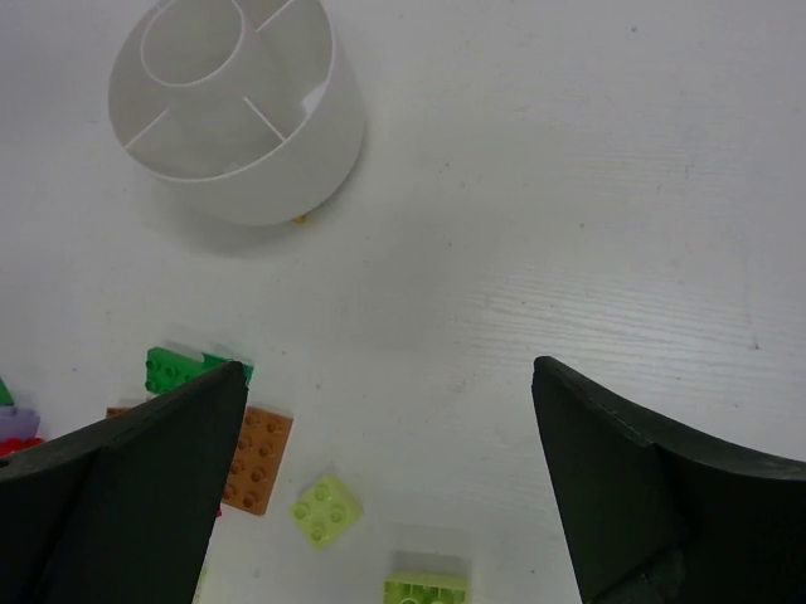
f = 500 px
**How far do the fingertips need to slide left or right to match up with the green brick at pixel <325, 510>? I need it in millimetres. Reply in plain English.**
Laterally, the green brick at pixel <325, 510> lies away from the gripper tips by 42mm left.

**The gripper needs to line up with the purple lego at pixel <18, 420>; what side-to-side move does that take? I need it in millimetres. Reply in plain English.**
For the fingers to line up with the purple lego at pixel <18, 420>, the hand should shift 272mm left.

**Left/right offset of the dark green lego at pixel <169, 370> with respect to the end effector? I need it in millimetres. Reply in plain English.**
The side-to-side move that centers the gripper on the dark green lego at pixel <169, 370> is 154mm left.

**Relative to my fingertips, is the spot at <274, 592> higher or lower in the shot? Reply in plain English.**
In the shot, the spot at <274, 592> appears lower than the fingertips.

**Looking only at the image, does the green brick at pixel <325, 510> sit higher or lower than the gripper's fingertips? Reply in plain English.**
The green brick at pixel <325, 510> is lower in the image.

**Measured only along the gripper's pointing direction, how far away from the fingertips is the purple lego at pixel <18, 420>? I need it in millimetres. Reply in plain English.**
The purple lego at pixel <18, 420> lies ahead of the gripper tips, along the gripper axis, by 84mm.

